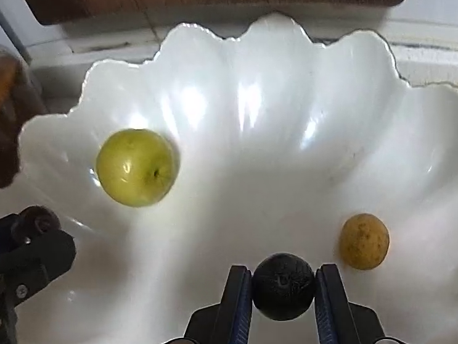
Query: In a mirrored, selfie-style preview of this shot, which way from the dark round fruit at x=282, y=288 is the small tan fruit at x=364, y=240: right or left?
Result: Left.
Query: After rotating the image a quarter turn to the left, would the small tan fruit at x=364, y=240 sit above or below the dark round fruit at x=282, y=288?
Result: Above.
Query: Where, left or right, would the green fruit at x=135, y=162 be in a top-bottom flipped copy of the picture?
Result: Left.
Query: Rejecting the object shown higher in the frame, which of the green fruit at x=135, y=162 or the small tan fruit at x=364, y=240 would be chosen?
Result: The small tan fruit.
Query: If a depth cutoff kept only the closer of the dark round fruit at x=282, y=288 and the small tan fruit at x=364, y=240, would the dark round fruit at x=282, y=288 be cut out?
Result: No.
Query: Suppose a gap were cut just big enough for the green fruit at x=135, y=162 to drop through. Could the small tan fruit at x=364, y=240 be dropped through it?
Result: Yes.
